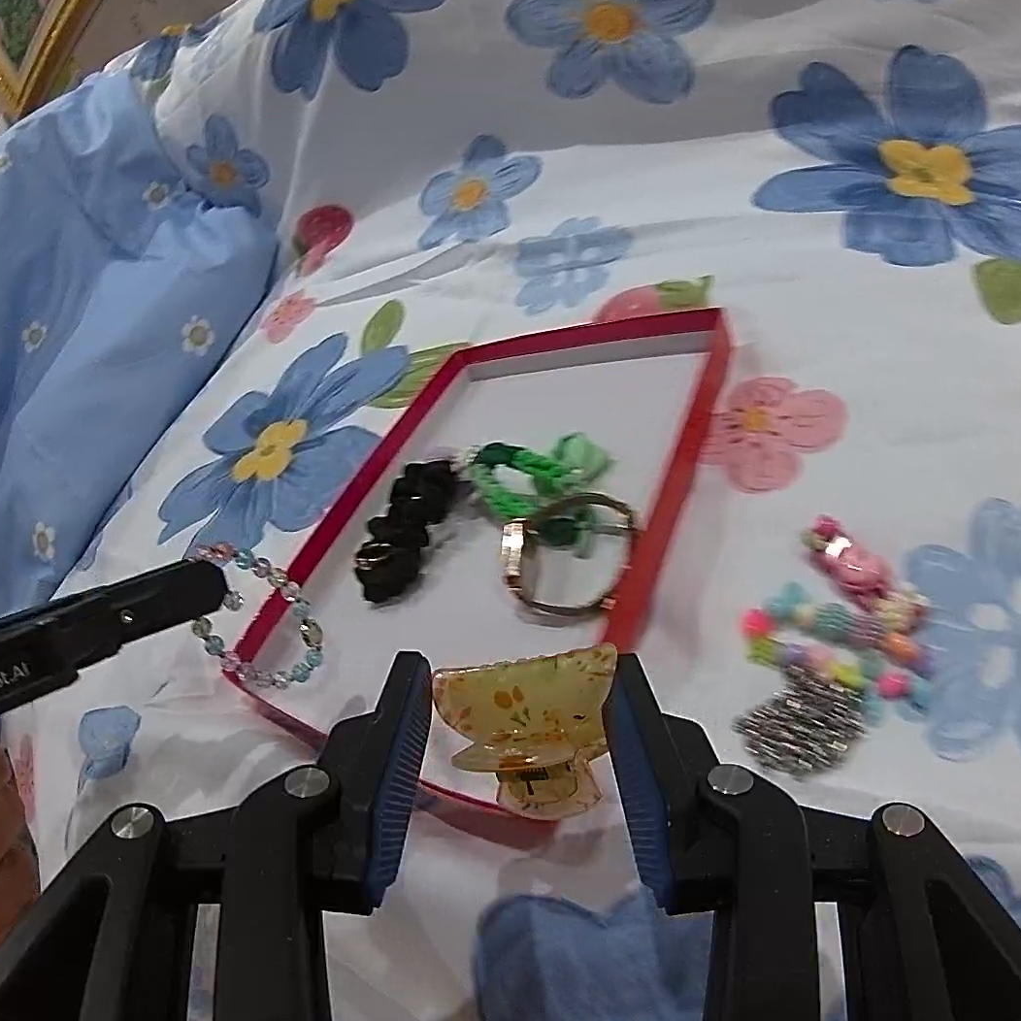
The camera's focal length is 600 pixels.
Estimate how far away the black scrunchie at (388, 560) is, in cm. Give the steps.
True size ~ 8.6 cm
Edges: (368, 601), (436, 461)
Apparent size = sqrt((436 - 368)**2 + (601 - 461)**2) = 156 px
Distance = focal length * true size / apparent size = 600 * 8.6 / 156 = 33.1 cm
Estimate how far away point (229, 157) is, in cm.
64.2
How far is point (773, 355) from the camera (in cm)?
29.9
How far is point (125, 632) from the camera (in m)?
0.16
